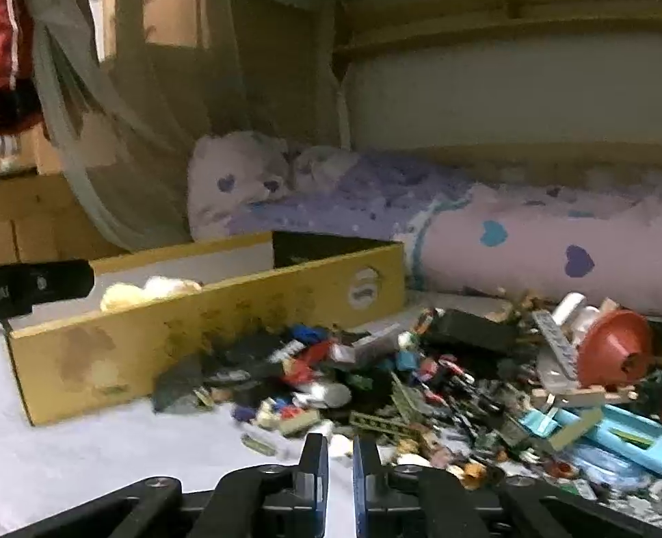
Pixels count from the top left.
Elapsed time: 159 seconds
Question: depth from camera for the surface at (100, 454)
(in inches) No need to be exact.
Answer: 14

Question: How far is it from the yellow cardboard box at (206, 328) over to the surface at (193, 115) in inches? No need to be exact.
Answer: 35

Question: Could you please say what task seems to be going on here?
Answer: Apparently tidying up small toys

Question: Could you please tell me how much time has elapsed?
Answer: 159 seconds

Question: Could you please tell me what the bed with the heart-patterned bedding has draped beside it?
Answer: A sheer, net-like curtain hangs beside the bed.

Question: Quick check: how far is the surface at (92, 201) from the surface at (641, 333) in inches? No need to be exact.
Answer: 40

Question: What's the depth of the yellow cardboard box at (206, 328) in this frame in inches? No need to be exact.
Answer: 20

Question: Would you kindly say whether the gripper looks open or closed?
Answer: Slightly open

